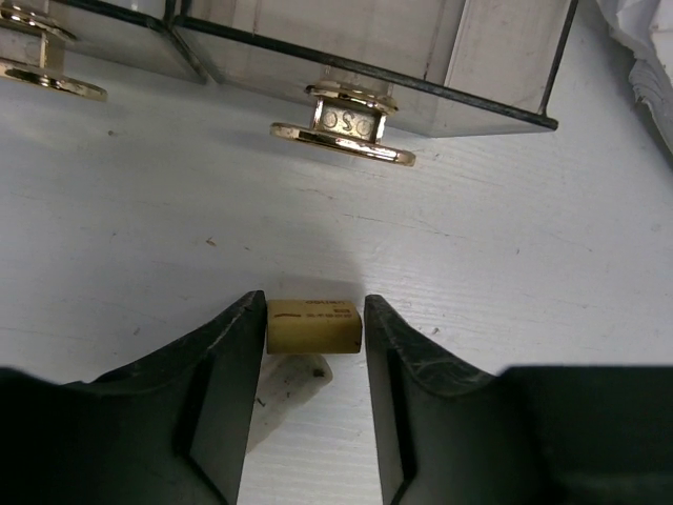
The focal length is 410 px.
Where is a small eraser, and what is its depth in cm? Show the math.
Location: (313, 326)
Endpoints: (267, 327), (361, 327)
Size in pixels = 361 − 267 = 94 px
True size ≈ 3.1 cm
Distance = focal length × true size / size in pixels = 410 × 3.1 / 94 = 13.5 cm
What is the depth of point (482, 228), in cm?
16.1
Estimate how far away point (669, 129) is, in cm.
15.1
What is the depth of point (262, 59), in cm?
8.4
